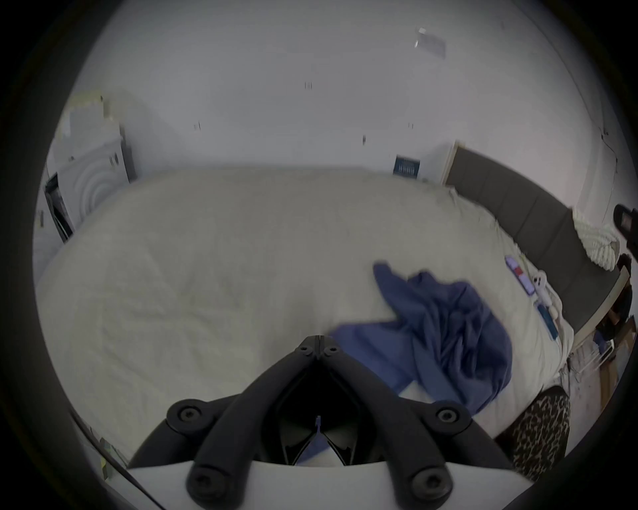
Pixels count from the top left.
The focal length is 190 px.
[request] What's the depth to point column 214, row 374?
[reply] Looks like 18.5cm.
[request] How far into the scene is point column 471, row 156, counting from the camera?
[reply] Maybe 72.3cm.
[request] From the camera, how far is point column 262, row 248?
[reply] 37.0cm from the camera.
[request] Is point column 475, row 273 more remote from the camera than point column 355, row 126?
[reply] no
